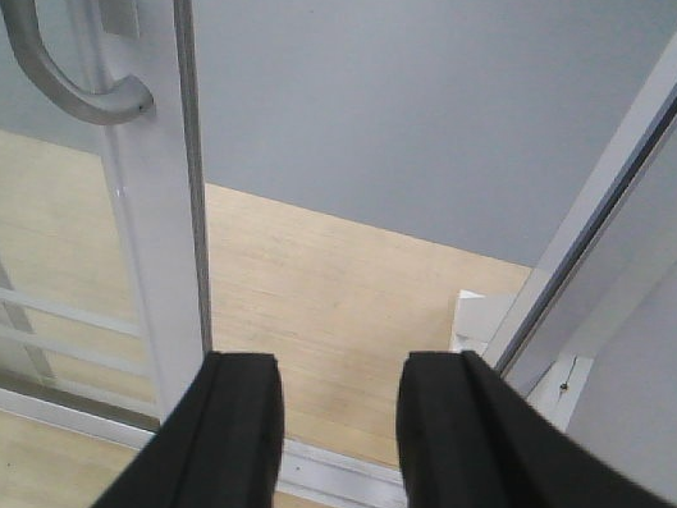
Next, the distance between point (449,141) and point (91,407).
(A) 1.04 m (B) 1.95 m (C) 0.29 m (D) 0.55 m
=> A
Need to know the nearer one: point (120,175) or point (88,92).
(A) point (120,175) (B) point (88,92)
=> B
Please report the distance between the lens and point (145,134).
(A) 0.27 m (B) 0.50 m
=> B
Would you say point (449,141) lies more than 0.8 m from where the camera is?
(A) No (B) Yes
=> B
